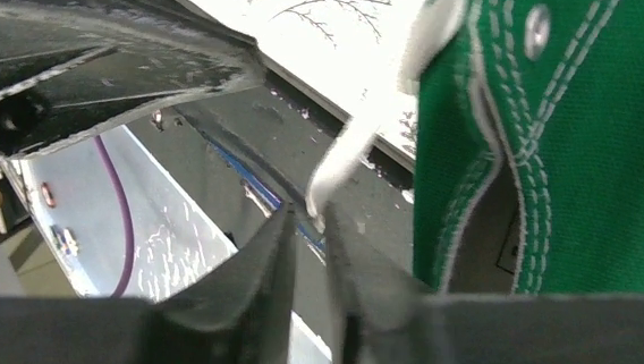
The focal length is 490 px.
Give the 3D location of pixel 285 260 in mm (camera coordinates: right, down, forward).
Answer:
(-8, 17, 107)

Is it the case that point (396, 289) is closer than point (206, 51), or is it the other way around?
point (396, 289)

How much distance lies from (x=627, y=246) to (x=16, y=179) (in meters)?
1.015

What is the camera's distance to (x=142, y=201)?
1.364ft

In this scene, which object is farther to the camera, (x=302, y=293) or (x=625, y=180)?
(x=302, y=293)

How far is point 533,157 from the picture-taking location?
3.87 inches

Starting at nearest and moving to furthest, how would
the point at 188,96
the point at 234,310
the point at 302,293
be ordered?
the point at 234,310, the point at 188,96, the point at 302,293

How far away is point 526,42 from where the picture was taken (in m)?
0.086

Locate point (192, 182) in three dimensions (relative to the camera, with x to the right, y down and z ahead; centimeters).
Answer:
(-8.8, 0.0, 33.2)

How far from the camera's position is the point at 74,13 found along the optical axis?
0.329ft

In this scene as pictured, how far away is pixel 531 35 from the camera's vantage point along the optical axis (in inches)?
3.36

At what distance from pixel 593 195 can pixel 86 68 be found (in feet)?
0.397

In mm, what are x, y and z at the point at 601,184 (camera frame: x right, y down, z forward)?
(56, 0, 99)

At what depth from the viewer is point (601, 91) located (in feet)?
0.302

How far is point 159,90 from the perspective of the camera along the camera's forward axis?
129 mm

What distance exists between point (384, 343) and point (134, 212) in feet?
1.407

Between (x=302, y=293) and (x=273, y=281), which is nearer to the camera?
(x=273, y=281)

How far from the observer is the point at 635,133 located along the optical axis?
9.4 cm

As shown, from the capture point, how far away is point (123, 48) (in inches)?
4.42

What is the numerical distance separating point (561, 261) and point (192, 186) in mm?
267

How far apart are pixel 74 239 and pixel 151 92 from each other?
0.612 meters

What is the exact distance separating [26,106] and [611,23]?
146 millimetres

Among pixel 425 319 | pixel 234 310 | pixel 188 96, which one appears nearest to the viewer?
pixel 425 319
